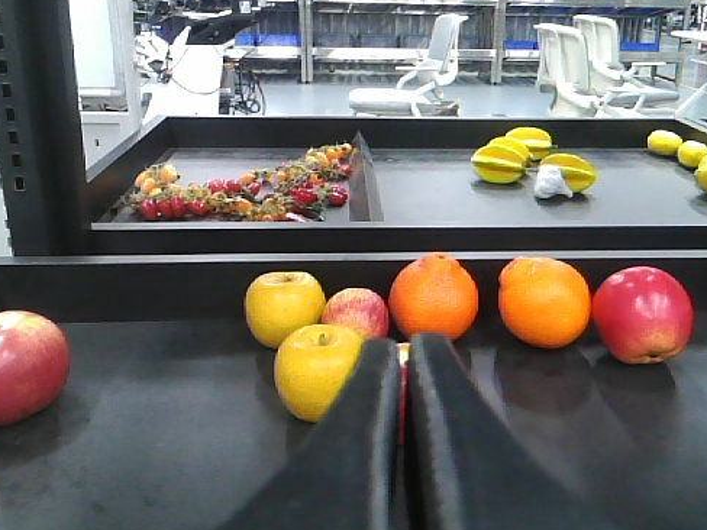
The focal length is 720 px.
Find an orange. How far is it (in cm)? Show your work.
Position in the image: (544, 294)
Endpoints: (499, 302), (590, 302)
Size in the image = 590 − 499 = 91 px
Physical size ≈ 8.9 cm
Distance from the camera = focal length × physical size ÷ size in the image = 720 × 8.9 ÷ 91 = 70.4 cm
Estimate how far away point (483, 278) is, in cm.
79.5
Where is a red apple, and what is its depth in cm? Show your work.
Position in the image: (641, 307)
Endpoints: (643, 267), (643, 362)
Size in the image = 362 − 267 = 95 px
Physical size ≈ 9.1 cm
Distance from the camera = focal length × physical size ÷ size in the image = 720 × 9.1 ÷ 95 = 69.0 cm
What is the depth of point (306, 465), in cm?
8.0
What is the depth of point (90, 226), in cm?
84.0
